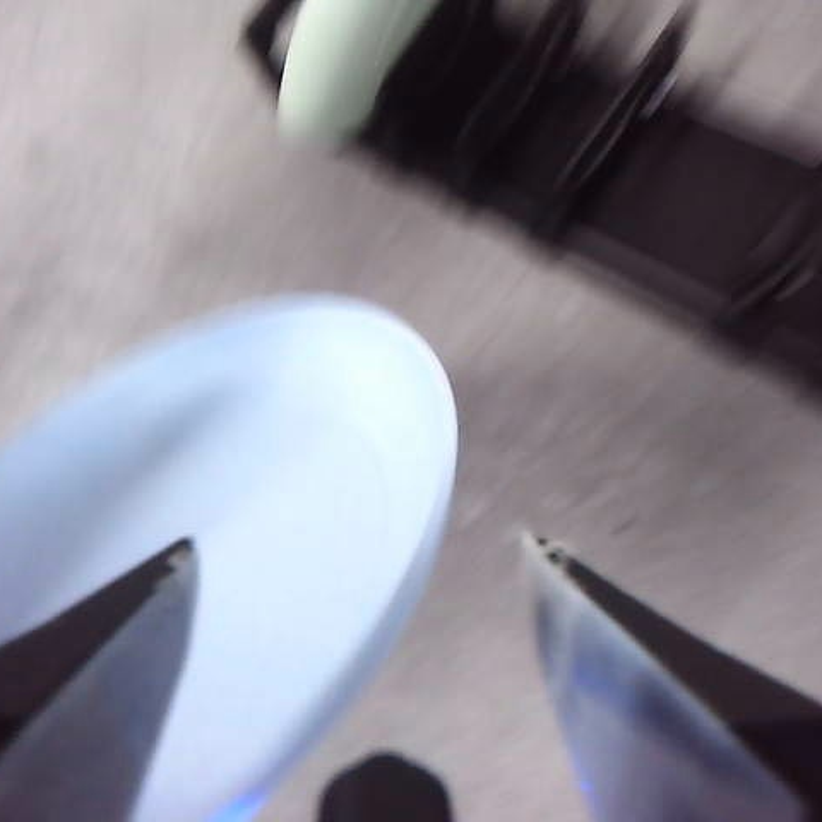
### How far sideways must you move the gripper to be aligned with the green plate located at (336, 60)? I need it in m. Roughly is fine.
0.02 m to the left

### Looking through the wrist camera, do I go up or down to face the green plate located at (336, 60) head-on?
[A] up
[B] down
A

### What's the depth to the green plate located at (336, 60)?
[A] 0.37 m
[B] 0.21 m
A

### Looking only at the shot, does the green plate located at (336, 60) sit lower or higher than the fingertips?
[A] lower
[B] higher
B

